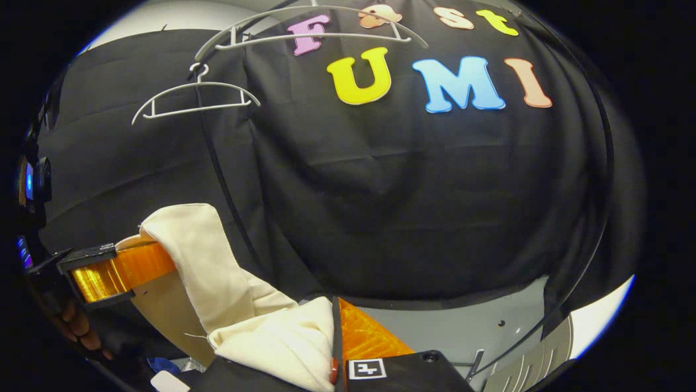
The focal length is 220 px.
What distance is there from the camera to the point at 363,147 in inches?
33.84

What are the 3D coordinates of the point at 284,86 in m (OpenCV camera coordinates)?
(-0.317, -0.661, 0.934)

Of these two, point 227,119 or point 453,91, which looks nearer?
point 453,91

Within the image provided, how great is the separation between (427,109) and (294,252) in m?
1.005

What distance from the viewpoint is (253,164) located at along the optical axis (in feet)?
3.272

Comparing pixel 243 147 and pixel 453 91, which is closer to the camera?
pixel 453 91

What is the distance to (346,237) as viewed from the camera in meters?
0.960

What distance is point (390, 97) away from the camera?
78.1 cm

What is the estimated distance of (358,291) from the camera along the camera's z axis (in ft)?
3.367

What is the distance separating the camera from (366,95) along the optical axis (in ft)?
2.659

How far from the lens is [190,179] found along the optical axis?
2.233 ft

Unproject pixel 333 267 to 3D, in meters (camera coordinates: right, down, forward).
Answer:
(-0.069, 0.416, 1.021)

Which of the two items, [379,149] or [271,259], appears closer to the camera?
[379,149]

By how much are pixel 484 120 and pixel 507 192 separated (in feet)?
1.110

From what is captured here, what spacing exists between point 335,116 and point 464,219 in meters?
0.740

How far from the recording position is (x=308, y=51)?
849 millimetres

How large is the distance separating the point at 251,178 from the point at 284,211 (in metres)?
0.257

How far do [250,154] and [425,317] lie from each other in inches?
52.54

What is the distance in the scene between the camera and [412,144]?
2.602 feet

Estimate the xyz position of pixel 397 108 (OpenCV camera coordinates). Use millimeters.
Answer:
(209, -404, 780)

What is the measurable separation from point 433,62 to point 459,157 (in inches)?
18.89
